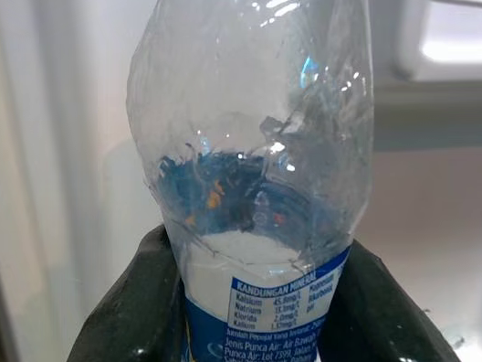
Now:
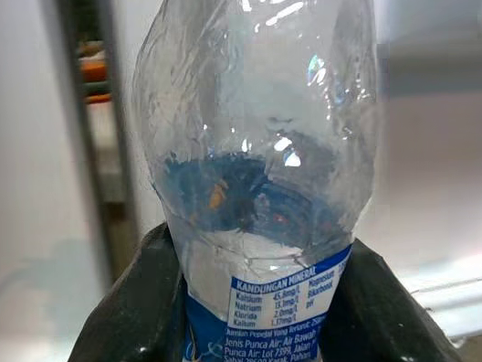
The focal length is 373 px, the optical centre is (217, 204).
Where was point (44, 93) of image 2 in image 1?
out of view
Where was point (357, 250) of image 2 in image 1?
on the gripper
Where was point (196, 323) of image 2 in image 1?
on the gripper
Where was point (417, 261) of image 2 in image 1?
hidden
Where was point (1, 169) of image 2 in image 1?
out of view
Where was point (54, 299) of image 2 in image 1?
out of view
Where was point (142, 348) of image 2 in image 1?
on the gripper
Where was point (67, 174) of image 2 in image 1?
out of view
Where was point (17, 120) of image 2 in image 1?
out of view
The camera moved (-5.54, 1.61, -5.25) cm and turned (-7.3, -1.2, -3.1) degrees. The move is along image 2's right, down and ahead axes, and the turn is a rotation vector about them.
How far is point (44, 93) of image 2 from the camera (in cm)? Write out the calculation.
In image 1: out of view, so can't triangulate
Depth: about 20.6 cm
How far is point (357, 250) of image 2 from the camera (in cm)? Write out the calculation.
In image 1: it moves with the camera, so can't triangulate
Depth: about 7.5 cm
